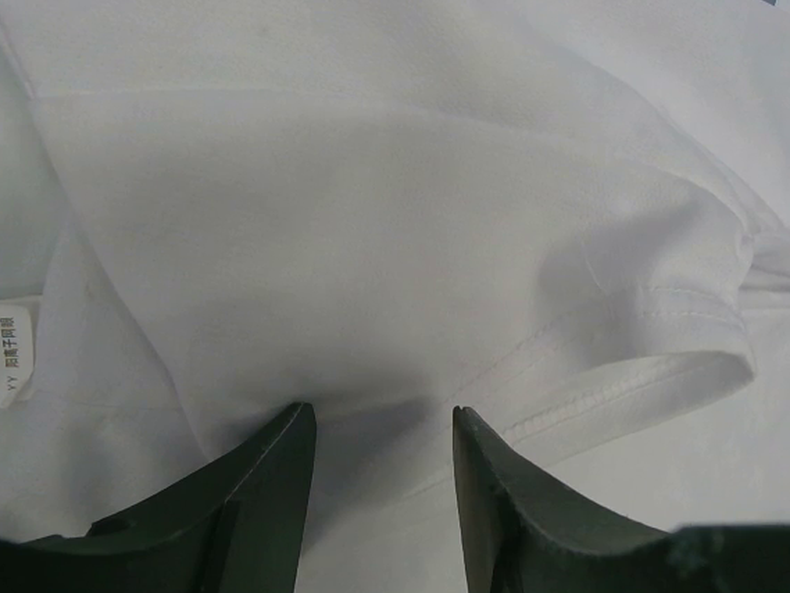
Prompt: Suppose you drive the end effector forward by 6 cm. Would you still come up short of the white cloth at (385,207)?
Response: No

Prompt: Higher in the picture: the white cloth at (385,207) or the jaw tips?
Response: The white cloth at (385,207)

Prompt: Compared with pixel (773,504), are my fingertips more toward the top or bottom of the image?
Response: Top

